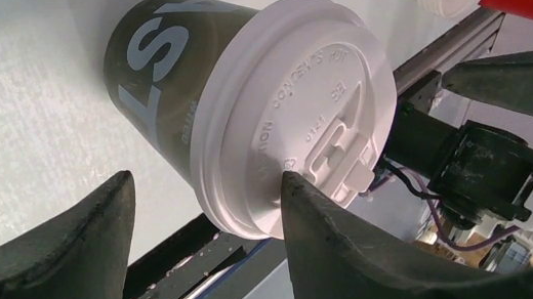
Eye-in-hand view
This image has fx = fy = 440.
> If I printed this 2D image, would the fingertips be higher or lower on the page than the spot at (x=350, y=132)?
lower
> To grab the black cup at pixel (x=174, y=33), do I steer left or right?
left
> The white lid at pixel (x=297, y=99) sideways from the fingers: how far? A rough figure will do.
3 cm right
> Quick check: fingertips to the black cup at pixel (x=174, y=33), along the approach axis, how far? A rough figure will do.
5 cm
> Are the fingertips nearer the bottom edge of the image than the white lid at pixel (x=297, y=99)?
yes
